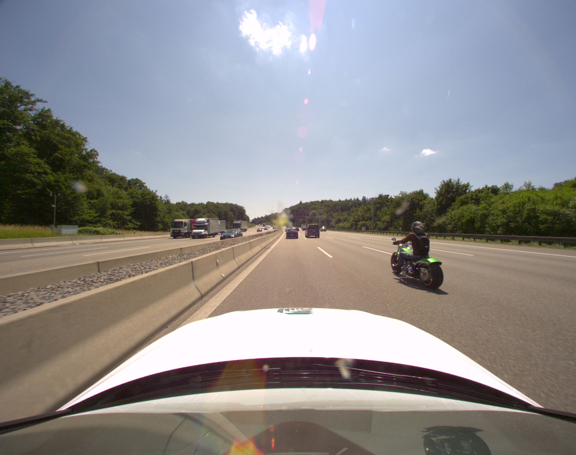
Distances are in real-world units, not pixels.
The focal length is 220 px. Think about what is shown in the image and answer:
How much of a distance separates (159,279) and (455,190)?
42886 millimetres

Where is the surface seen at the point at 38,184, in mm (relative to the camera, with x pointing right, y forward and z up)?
(-40507, 34476, 6533)

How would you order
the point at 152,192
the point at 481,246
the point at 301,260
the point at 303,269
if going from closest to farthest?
the point at 303,269 < the point at 301,260 < the point at 481,246 < the point at 152,192

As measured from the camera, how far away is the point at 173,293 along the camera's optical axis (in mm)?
3911

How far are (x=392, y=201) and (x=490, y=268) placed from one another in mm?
55819

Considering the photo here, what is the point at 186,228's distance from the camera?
35856 mm

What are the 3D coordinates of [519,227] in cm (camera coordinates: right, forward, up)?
(2254, 2136, -16)

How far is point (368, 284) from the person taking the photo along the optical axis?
221 inches

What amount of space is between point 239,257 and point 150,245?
15639 millimetres

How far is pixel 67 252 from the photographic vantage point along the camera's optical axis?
49.2 ft

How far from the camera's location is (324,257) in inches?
432

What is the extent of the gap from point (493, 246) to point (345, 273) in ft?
48.3

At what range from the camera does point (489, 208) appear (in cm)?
2505

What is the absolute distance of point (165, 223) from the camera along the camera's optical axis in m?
64.4

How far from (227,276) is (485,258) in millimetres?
11168

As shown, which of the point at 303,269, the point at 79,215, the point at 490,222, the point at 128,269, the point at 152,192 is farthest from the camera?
the point at 152,192

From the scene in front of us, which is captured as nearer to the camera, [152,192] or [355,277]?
[355,277]

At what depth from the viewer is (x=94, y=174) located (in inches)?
1720

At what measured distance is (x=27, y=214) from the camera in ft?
108

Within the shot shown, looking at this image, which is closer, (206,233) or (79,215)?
(206,233)

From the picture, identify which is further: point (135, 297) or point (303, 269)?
point (303, 269)

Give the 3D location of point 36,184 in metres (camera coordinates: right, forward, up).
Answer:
(-41.60, 35.02, 6.67)

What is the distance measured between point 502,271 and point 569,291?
92.2 inches
